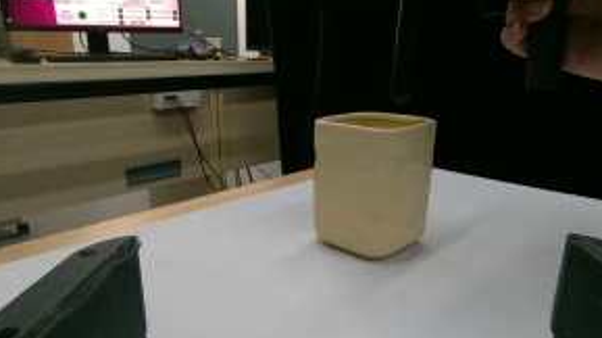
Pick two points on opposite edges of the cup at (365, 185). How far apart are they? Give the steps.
Physical size ≈ 9.6 cm
Edge pixels: (315, 185), (430, 185)
Size in pixels = 430 - 315 = 115 px
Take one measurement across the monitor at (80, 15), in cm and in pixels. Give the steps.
Physical size ≈ 59.3 cm
Edge pixels: (3, 15), (180, 15)
Size in pixels = 180 - 3 = 177 px
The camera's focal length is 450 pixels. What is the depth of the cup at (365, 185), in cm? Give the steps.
Distance from the camera = focal length * physical size / size in pixels = 450 * 9.6 / 115 = 37.6 cm
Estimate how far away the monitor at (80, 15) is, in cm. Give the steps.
Distance from the camera = focal length * physical size / size in pixels = 450 * 59.3 / 177 = 150.8 cm
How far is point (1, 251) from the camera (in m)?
0.442
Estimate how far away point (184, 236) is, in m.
0.428
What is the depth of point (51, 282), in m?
0.073
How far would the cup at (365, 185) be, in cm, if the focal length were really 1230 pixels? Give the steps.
Distance from the camera = focal length * physical size / size in pixels = 1230 * 9.6 / 115 = 102.7 cm
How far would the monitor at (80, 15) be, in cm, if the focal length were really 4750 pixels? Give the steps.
Distance from the camera = focal length * physical size / size in pixels = 4750 * 59.3 / 177 = 1591.4 cm
